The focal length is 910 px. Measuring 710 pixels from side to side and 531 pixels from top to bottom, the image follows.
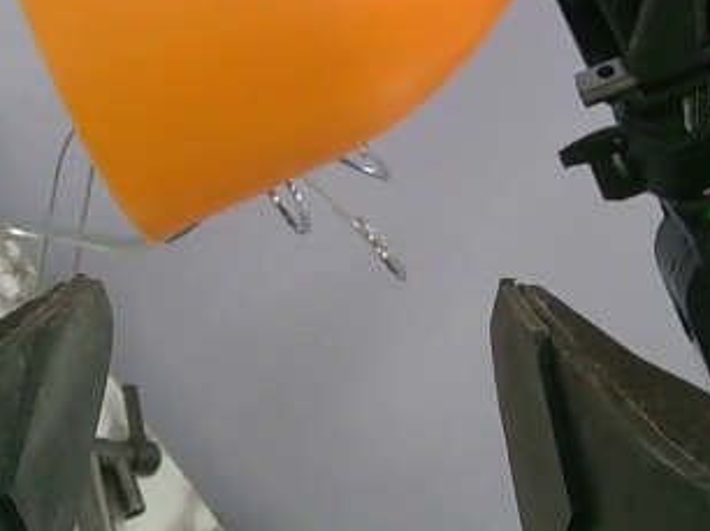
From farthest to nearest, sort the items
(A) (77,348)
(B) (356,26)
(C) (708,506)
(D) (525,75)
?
(D) (525,75)
(B) (356,26)
(A) (77,348)
(C) (708,506)

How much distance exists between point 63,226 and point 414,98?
68.7 cm

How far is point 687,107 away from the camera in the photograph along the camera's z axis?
0.334 metres

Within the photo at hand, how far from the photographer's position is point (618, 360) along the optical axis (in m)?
0.107

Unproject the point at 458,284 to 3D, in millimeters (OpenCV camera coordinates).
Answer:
(86, 14, 769)

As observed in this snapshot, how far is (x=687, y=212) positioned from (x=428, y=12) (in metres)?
0.249

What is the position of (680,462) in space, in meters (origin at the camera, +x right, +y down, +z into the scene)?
(0.028, 0.017, 0.079)

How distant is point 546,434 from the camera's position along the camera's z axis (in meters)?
0.121

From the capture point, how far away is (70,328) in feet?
0.425

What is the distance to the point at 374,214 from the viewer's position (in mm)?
764

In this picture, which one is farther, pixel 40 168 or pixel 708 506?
pixel 40 168

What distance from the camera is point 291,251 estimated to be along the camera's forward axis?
0.787 m

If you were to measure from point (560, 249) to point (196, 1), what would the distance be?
0.623 metres

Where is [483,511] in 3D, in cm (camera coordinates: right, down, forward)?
(11.4, 21.6, 82.7)

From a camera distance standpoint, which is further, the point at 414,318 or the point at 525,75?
the point at 414,318

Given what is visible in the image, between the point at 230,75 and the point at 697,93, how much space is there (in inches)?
8.74

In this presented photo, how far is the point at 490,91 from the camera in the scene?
71.7 centimetres

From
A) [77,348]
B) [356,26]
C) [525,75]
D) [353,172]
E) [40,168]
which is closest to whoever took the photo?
[77,348]

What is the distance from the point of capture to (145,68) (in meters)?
0.154

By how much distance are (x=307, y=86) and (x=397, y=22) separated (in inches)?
0.81

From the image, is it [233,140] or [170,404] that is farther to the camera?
[170,404]

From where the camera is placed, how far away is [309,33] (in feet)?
0.519

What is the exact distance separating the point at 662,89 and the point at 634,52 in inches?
0.87
